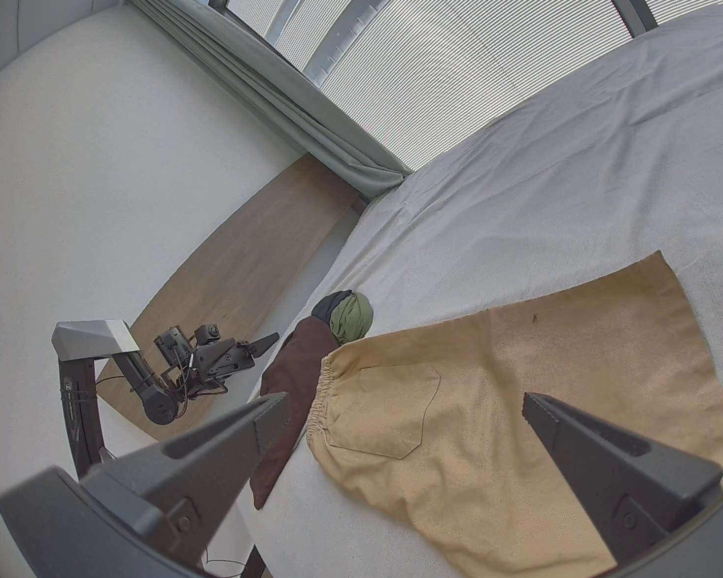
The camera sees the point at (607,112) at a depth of 27.9 cm.
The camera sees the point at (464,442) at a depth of 20.3 cm.
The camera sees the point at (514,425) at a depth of 18.5 cm.
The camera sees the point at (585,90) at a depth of 38.5 cm.
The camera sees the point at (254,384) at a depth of 94.6 cm.
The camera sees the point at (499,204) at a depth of 41.4 cm.
